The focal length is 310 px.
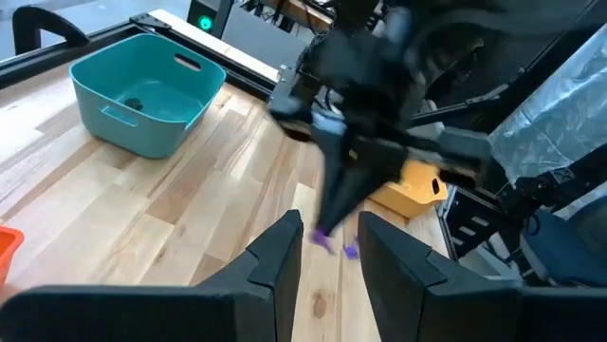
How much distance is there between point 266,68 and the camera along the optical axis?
794 mm

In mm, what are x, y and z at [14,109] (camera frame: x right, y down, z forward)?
(-362, -79, 379)

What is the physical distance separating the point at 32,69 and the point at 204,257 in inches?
14.42

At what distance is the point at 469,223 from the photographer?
77.7 cm

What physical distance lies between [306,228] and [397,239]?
386 mm

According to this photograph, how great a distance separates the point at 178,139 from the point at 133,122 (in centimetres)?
5.8

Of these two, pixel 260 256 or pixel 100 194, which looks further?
pixel 100 194

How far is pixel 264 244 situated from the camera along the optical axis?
7.7 cm

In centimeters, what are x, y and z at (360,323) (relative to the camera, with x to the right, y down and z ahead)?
(7.0, 18.8, 38.4)

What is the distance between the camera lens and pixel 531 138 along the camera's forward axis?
2.32 metres

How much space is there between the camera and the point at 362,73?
8.15 inches

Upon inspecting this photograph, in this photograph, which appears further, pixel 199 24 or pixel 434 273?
pixel 199 24

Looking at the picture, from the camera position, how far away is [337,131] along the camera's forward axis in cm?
24.5

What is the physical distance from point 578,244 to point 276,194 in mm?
2068

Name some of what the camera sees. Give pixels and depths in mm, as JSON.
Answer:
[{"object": "green bin", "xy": [147, 90], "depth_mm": 509}]

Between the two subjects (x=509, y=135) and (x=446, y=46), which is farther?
(x=509, y=135)

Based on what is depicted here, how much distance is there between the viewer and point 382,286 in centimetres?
8.1

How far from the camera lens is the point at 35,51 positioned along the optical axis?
44.4 centimetres
